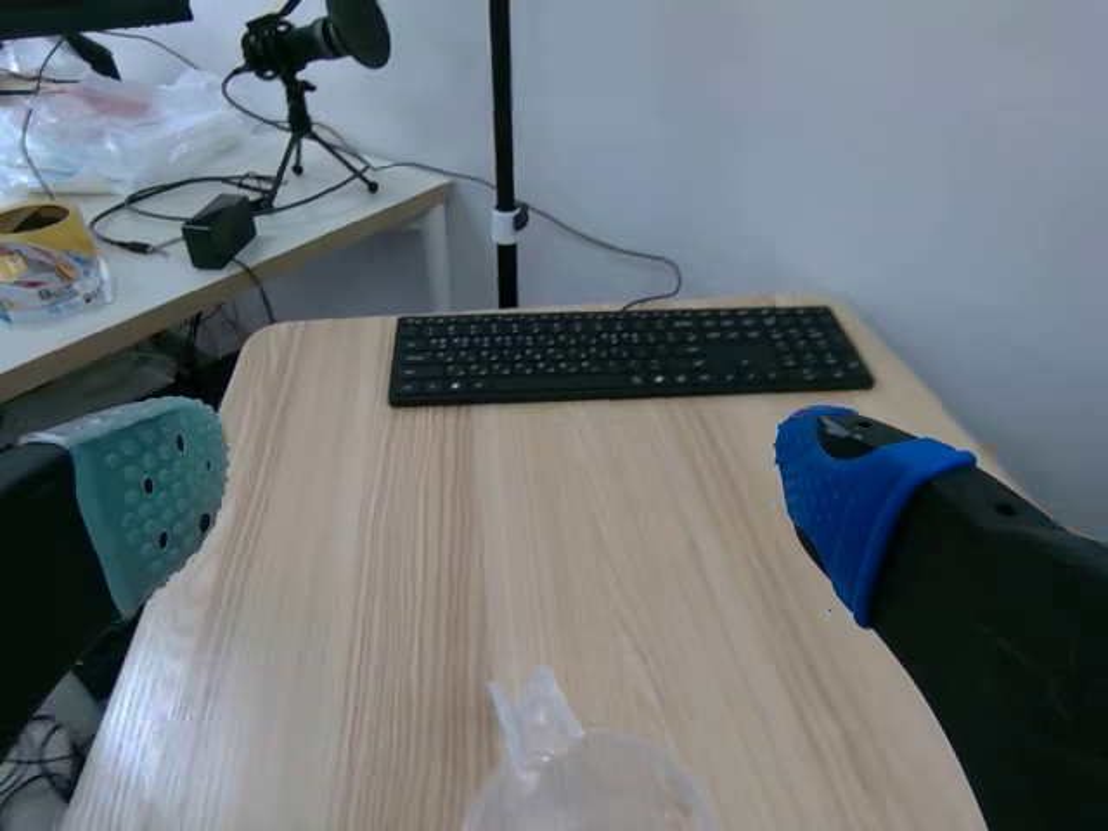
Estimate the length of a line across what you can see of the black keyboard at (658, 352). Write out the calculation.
Real span ≈ 41.4 cm
Edges: (390, 362), (854, 345)
Span in the image = √((854 - 390)² + (362 - 345)²) = 464 px
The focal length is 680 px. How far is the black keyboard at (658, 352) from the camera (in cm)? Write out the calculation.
Depth = focal length · real span / span in the image = 680 · 41.4 / 464 = 60.7 cm
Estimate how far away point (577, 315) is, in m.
0.638
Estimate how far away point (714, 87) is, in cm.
67.4
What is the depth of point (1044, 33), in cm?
50.9
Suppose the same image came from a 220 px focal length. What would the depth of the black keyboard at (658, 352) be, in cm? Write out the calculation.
Depth = focal length · real span / span in the image = 220 · 41.4 / 464 = 19.6 cm
